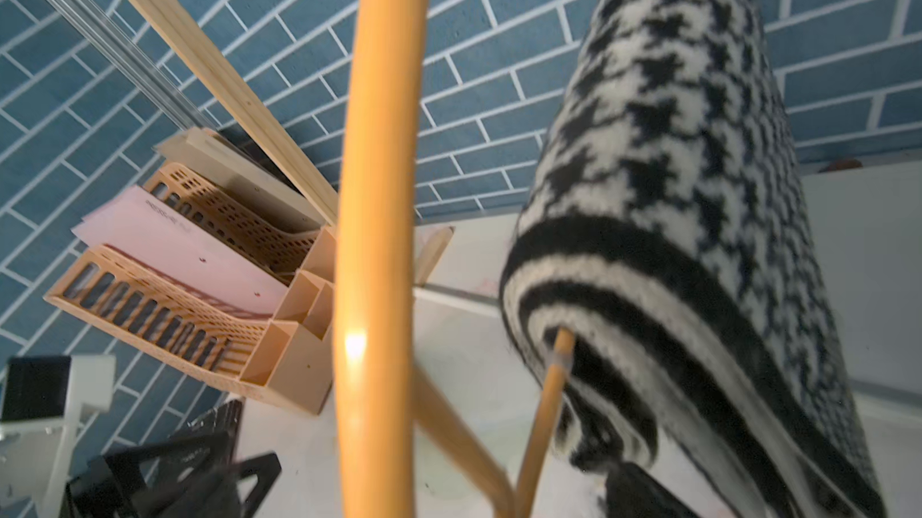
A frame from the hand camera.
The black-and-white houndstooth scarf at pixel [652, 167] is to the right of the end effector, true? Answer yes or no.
yes

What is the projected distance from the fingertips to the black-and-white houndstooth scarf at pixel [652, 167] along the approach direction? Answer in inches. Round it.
~2 inches

